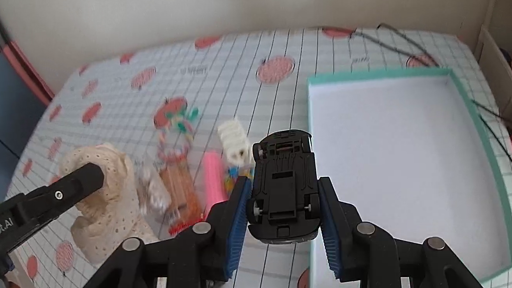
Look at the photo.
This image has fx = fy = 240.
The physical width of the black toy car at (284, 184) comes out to 3.3 centimeters.
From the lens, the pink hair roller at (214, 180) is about 27.0 centimeters away.
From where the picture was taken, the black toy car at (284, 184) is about 11.4 centimeters away.
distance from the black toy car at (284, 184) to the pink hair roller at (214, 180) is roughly 18.0 centimeters
